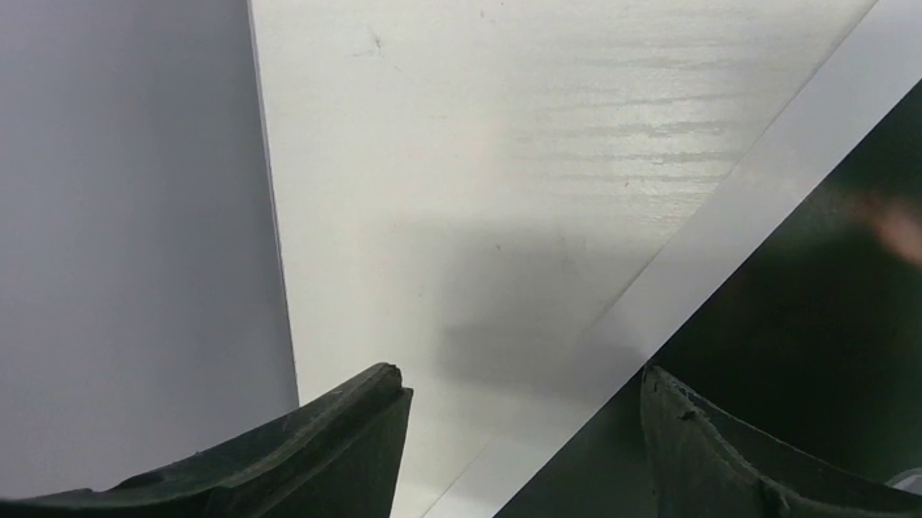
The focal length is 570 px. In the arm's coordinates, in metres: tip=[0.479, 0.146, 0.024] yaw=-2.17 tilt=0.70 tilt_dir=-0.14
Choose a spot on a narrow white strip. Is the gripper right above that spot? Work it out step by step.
Narrow white strip: pixel (908, 30)
Going straight down, the gripper lands at: (535, 363)
Error right in the image ≈ 0.078 m
Error up in the image ≈ 0.080 m
Image right, in the arm's axes = (cos(yaw), sin(yaw)) = (cos(-2.17), sin(-2.17)) = (-0.564, -0.826)
Image up, in the arm's axes = (-sin(yaw), cos(yaw)) = (0.826, -0.564)
Move = error right × image right + error up × image up = 0.078 × (-0.564, -0.826) + 0.080 × (0.826, -0.564) = (0.022, -0.110) m
New position = tip + move = (0.479, 0.146) + (0.022, -0.110) = (0.501, 0.036) m
Length of the move = √(0.022² + (-0.110)²) = 0.112 m
Lined up (within 0.02 m)? 0.112 ≥ 0.02, so no
